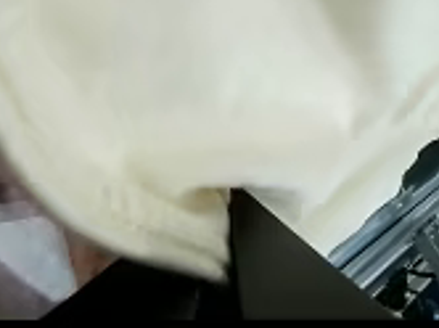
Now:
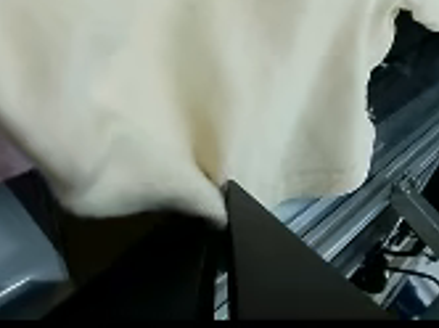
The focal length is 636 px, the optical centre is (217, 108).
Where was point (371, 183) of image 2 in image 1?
[398, 227]
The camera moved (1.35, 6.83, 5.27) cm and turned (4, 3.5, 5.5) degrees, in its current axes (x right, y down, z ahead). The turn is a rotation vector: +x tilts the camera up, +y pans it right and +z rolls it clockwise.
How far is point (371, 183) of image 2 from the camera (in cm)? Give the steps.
Same point in image 1: (398, 227)
Lens distortion: small
Without the rotation = (398, 227) rotated by (-4, -3.5, -5.5) degrees = (372, 255)
Shift in y = 255 - 183 = 72 px
Pixels from centre = 255 - 108 = 147 px
Depth = (focal length × move down - pixels from centre × move ahead) / shift = (636 × 6.83 - 147 × 5.27) / 72 = (4343.88 - 774.69) / 72 = 3569.19 / 72 = 49.6 cm
